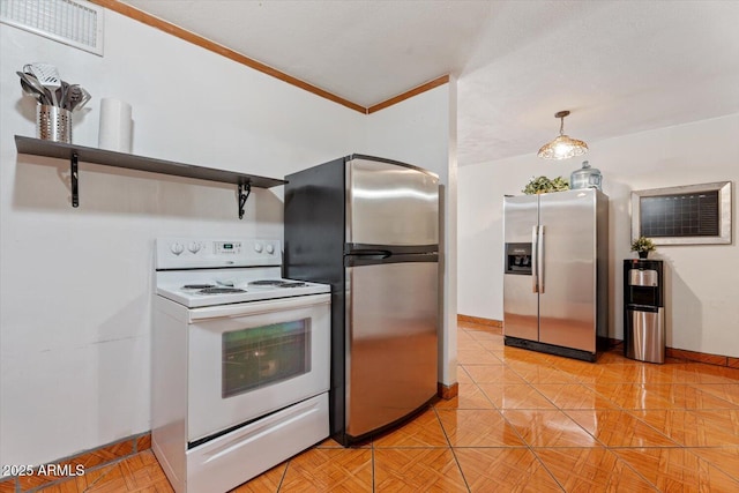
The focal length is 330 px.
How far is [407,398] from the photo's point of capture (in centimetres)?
207

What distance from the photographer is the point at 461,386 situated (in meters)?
2.67

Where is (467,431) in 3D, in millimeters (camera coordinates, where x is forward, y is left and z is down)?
(2006, -599, 1134)

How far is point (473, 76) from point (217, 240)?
2210mm

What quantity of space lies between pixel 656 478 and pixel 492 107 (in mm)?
2845

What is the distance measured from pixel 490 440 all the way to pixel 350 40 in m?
2.57

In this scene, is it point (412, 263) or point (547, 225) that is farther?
point (547, 225)

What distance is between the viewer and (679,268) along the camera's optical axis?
337cm

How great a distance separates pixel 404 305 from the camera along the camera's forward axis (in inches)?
80.8

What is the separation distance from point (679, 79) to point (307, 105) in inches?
113

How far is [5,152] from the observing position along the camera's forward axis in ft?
4.78

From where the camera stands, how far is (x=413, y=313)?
2.11m

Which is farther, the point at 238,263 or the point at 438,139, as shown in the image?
the point at 438,139

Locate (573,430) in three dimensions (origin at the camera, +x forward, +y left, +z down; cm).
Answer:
(201, -125, 113)

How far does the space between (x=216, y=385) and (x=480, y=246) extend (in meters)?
4.17

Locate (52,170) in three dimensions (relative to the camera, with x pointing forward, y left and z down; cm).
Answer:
(156, 151, -36)

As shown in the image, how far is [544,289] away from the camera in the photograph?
3.53 m

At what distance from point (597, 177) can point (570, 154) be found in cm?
88

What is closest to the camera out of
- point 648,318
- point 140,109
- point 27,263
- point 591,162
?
point 27,263

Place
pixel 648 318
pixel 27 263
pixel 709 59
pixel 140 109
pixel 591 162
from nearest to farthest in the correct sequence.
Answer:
pixel 27 263 < pixel 140 109 < pixel 709 59 < pixel 648 318 < pixel 591 162

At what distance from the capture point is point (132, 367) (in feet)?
5.75

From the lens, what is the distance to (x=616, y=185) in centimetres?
375
